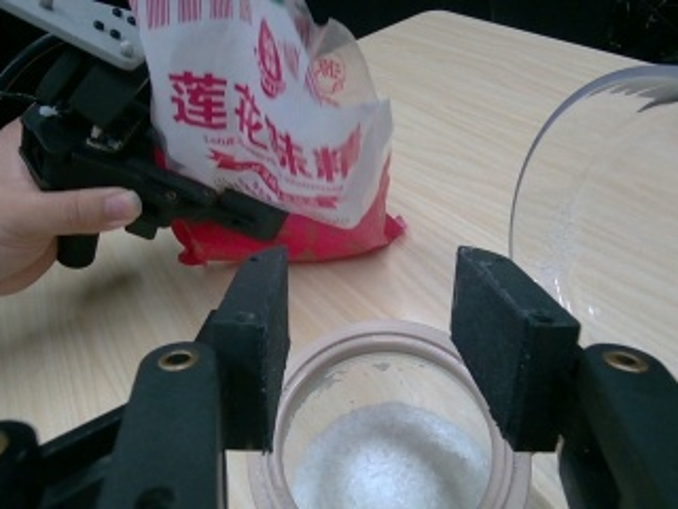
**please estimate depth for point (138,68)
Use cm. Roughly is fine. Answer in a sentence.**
Point (138,68) has a depth from the camera of 21 cm.

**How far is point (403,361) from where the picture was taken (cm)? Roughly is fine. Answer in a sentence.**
In this image, the depth of point (403,361) is roughly 16 cm.

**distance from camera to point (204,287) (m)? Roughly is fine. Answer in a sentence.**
Relative to the camera, point (204,287) sits at a depth of 0.31 m.

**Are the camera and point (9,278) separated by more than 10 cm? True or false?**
true

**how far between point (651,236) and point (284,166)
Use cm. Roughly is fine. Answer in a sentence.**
Point (651,236) and point (284,166) are 23 cm apart.

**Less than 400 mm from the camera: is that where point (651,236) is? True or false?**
true

